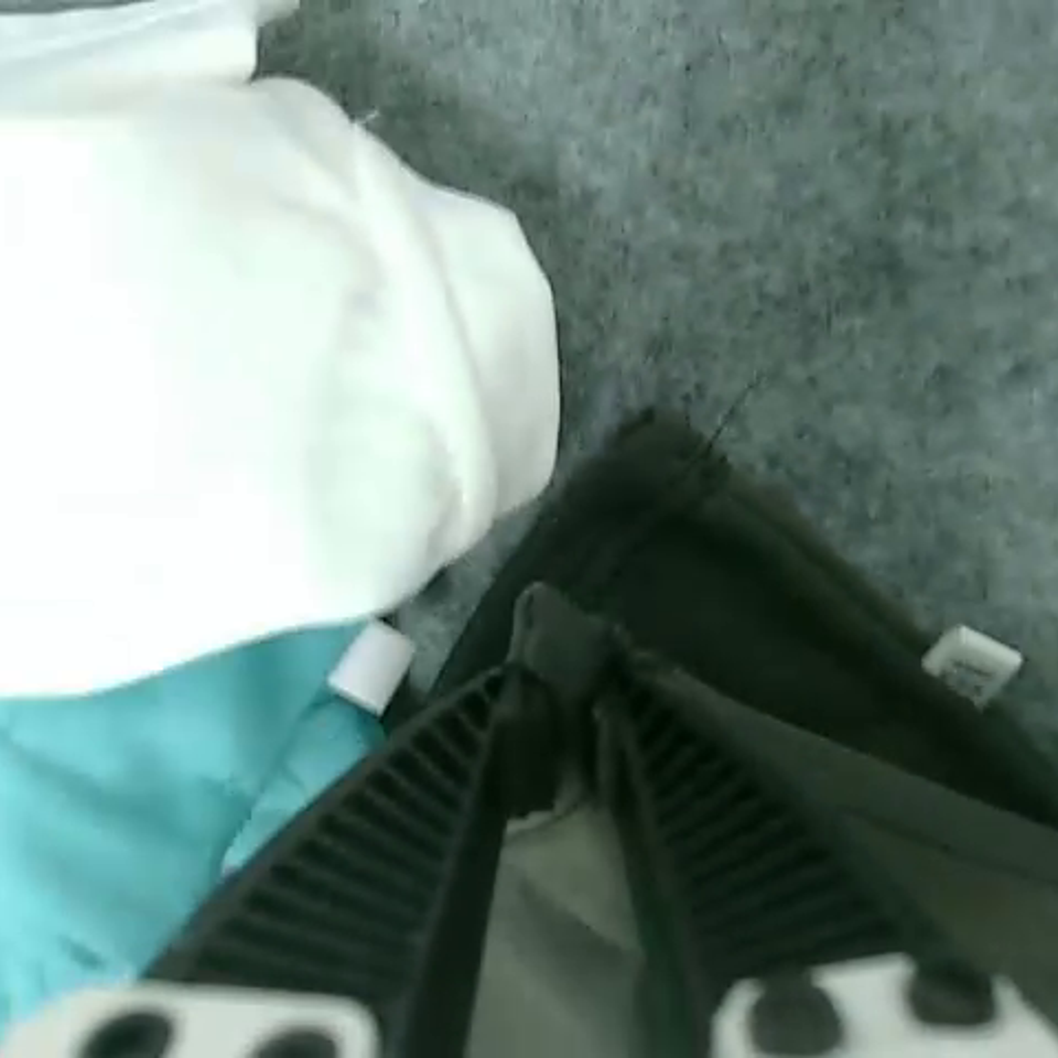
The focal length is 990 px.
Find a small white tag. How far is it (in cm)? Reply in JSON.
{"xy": [970, 662], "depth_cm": 19.9}
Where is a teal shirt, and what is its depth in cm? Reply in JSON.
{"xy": [71, 838], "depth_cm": 14.1}
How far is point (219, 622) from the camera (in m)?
0.132
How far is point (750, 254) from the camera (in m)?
0.189
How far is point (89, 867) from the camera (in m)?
0.140
